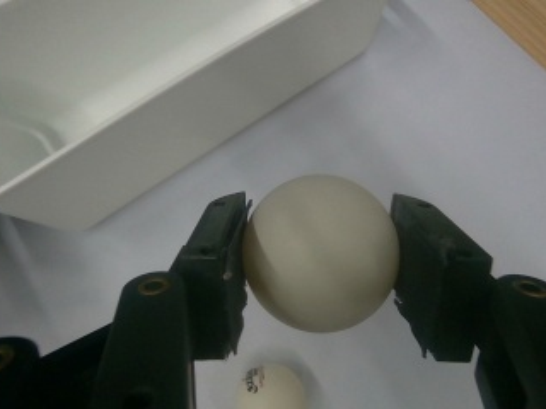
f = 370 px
Compared to 8 centimeters, is the cream ball wider? Answer yes or no. No
